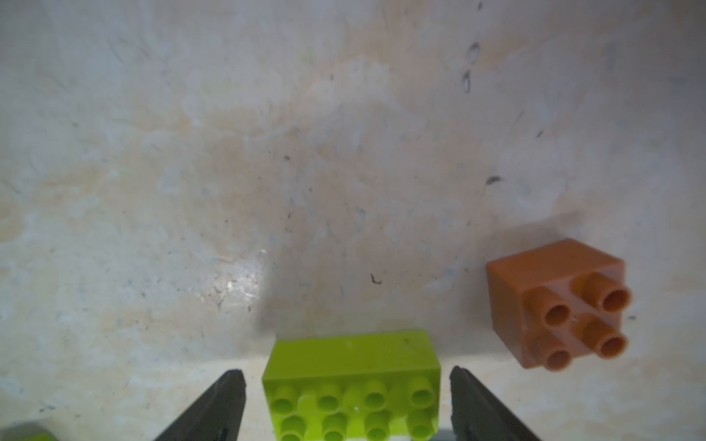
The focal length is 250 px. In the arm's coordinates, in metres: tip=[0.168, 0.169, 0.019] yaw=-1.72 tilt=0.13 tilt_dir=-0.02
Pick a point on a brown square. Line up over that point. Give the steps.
Brown square: pixel (553, 297)
Where the gripper would land: (350, 375)
Error right in the picture ≈ 0.061 m
Error up in the picture ≈ 0.037 m
Picture right, in the arm's axes = (cos(yaw), sin(yaw)) = (cos(-1.72), sin(-1.72)) = (-0.149, -0.989)
Picture up, in the arm's axes = (-sin(yaw), cos(yaw)) = (0.989, -0.149)
Move = error right × picture right + error up × picture up = 0.061 × (-0.149, -0.989) + 0.037 × (0.989, -0.149) = (0.028, -0.066) m
Target = tip + move = (0.168, 0.169) + (0.028, -0.066) = (0.196, 0.103) m
Length of the move = √(0.028² + (-0.066)²) = 0.072 m
Lined up before moving (within 0.02 m)? 0.072 ≥ 0.02, so no
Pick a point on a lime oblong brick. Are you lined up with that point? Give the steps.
Lime oblong brick: pixel (351, 381)
Where the gripper would land: (350, 375)
Error right in the picture ≈ 0.000 m
Error up in the picture ≈ 0.005 m (as if seen from straight overhead; perspective puts the point's pixel below the landing spot)
Picture right, in the arm's axes = (cos(yaw), sin(yaw)) = (cos(-1.72), sin(-1.72)) = (-0.149, -0.989)
Picture up, in the arm's axes = (-sin(yaw), cos(yaw)) = (0.989, -0.149)
Move = error right × picture right + error up × picture up = 0.000 × (-0.149, -0.989) + 0.005 × (0.989, -0.149) = (0.005, -0.001) m
Target = tip + move = (0.168, 0.169) + (0.005, -0.001) = (0.173, 0.168) m
Length of the move = √(0.005² + (-0.001)²) = 0.005 m
Lined up (within 0.02 m)? 0.005 < 0.02, so yes
